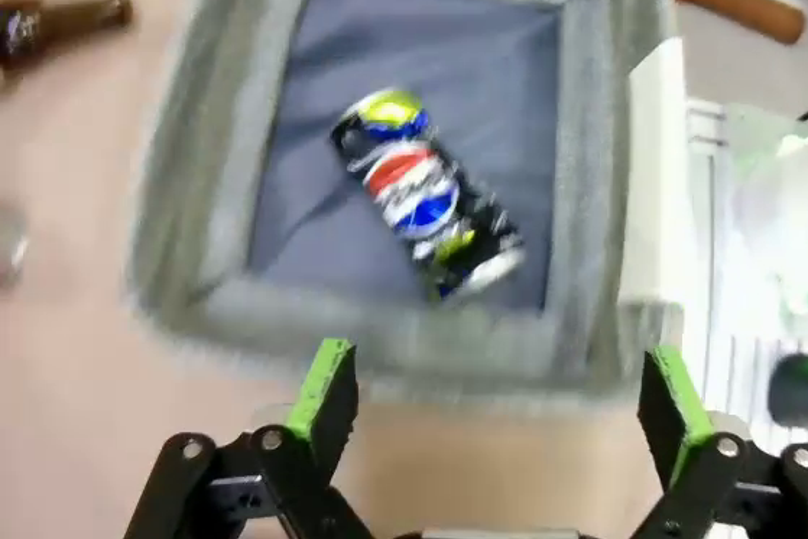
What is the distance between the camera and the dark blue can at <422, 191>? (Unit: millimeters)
249 mm
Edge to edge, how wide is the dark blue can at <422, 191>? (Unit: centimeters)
4.7 cm
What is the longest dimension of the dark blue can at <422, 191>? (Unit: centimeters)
10.8 cm
